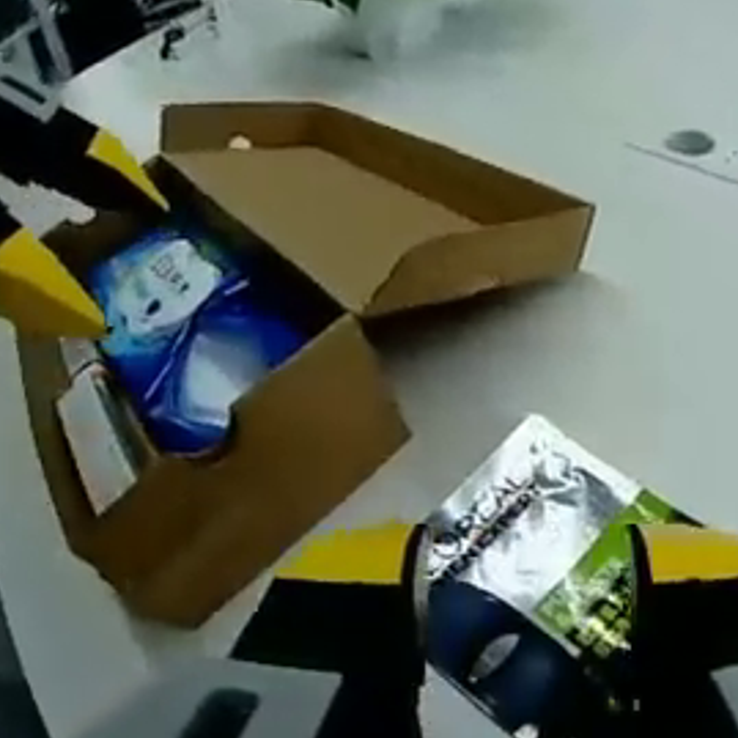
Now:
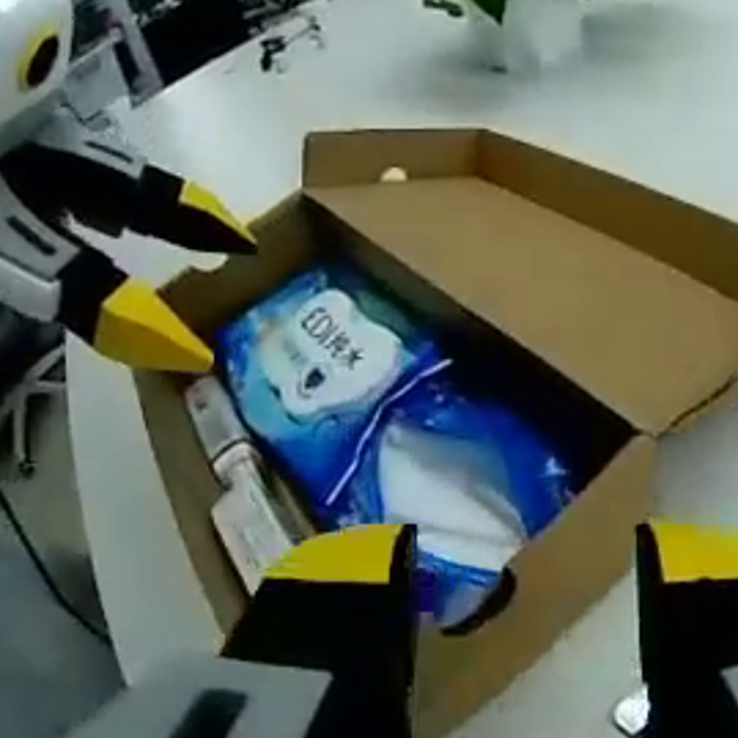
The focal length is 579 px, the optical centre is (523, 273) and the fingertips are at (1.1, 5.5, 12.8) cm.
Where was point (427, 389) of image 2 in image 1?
[228, 304]
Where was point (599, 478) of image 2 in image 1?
[309, 346]
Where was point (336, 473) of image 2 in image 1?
[154, 374]
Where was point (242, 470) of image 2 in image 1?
[92, 385]
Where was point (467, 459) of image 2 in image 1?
[247, 353]
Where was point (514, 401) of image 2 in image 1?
[285, 308]
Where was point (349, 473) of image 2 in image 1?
[163, 373]
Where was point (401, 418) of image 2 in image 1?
[206, 328]
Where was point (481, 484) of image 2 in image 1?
[253, 372]
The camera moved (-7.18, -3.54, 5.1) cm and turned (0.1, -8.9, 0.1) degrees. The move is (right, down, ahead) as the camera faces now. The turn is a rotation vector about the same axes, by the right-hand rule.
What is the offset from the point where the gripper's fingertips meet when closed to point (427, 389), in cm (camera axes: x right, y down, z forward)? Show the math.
Match in image 1: (228, 304)
Lens distortion: too large to triangulate
Depth ≈ 25.9 cm
Right of the camera ≈ -4.4 cm
Down from the camera ≈ 5.3 cm
From the fingertips = (right, down, depth) − fingertips = (-4.4, 5.3, 25.9) − (1.1, 5.5, 12.8) = (-5.5, -0.2, 13.1) cm
Would the fingertips close on that exact spot? no
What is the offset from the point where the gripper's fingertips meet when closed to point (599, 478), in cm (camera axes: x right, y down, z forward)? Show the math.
Match in image 1: (309, 346)
Lens distortion: too large to triangulate
Depth ≈ 16.6 cm
Right of the camera ≈ 2.3 cm
Down from the camera ≈ 6.2 cm
From the fingertips = (right, down, depth) − fingertips = (2.3, 6.2, 16.6) − (1.1, 5.5, 12.8) = (1.2, 0.7, 3.8) cm
Would the fingertips close on that exact spot? no
